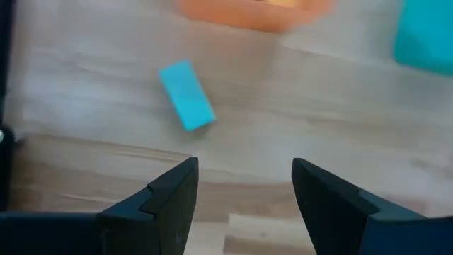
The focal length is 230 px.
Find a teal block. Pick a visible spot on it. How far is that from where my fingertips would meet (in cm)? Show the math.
Where the fingertips would meet: pixel (249, 169), depth ≈ 11.0 cm
Teal block: pixel (185, 95), depth ≈ 20.4 cm
Forward = object depth - fingertip depth = 20.4 - 11.0 = 9.4 cm
Right of the fingertips ≈ -4.8 cm
Down from the fingertips ≈ -5.0 cm
Distance = √(forward² + right² + down²) = √(9.4² + (-4.8)² + (-5.0)²) = 11.7 cm
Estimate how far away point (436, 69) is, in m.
0.233
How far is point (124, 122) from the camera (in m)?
0.216
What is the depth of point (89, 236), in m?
0.036
